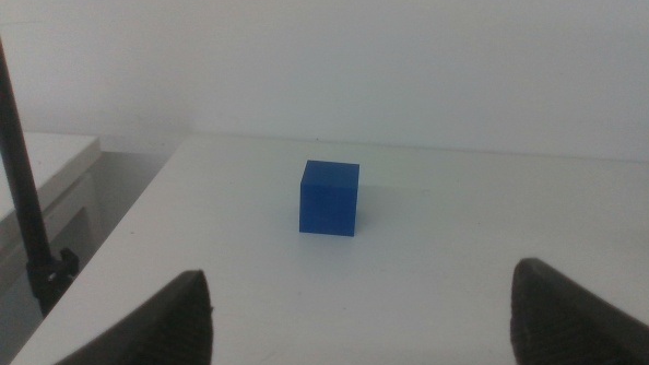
**After going 18 centimeters forward, am I still short of the blue cube?**
yes

**I need the approach-axis distance from the fingertips to the thin black stand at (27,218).**
29.4 centimeters

**Is the thin black stand right of the gripper or left of it?**
left

**Check whether the blue cube lies right of the TCP.**
no

